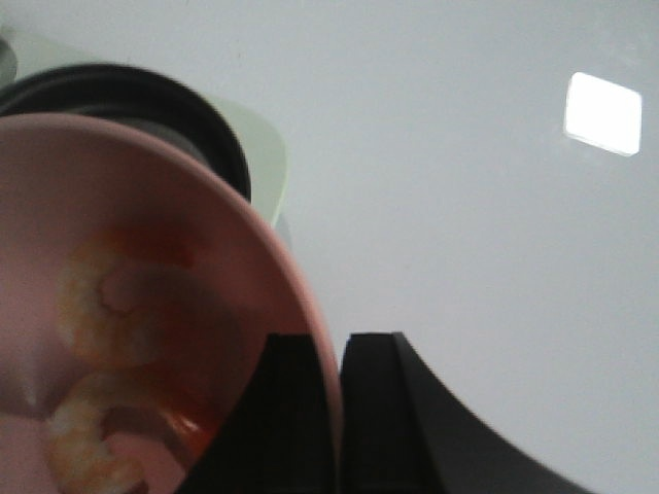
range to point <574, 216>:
16.8 in
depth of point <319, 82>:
17.0 in
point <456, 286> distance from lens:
15.1 in
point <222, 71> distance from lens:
16.4 in
